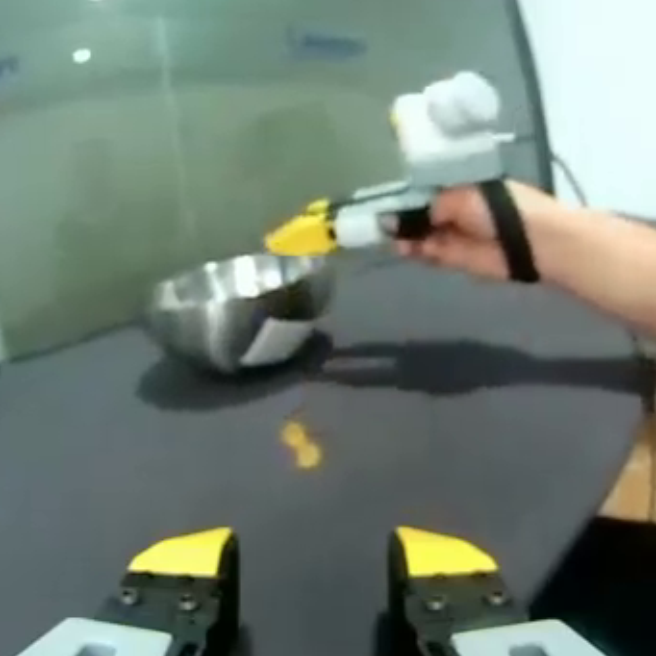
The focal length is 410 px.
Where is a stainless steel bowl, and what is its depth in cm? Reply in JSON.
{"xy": [245, 312], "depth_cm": 30.7}
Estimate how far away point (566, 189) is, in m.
1.310
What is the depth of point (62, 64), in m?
0.514
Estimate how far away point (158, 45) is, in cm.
60.4
